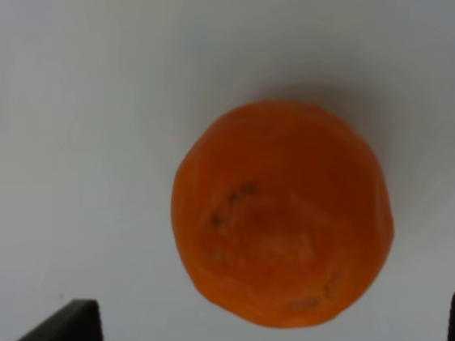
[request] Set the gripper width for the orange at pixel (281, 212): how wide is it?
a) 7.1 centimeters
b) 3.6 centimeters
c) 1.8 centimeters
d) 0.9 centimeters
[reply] a) 7.1 centimeters
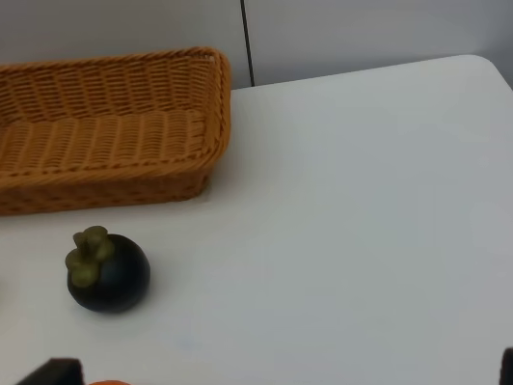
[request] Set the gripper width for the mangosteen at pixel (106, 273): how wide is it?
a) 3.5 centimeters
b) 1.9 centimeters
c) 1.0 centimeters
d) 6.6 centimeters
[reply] d) 6.6 centimeters
